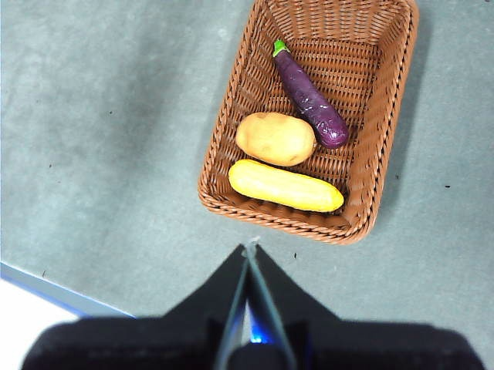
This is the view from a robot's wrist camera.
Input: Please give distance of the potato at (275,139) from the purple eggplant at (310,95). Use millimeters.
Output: 69mm.
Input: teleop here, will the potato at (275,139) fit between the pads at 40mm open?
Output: No.
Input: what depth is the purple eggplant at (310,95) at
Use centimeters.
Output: 39.6cm.
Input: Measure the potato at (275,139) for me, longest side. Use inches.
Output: 3.6in.
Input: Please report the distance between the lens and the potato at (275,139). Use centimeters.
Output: 37.5cm.
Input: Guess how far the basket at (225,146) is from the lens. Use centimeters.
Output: 40.2cm.
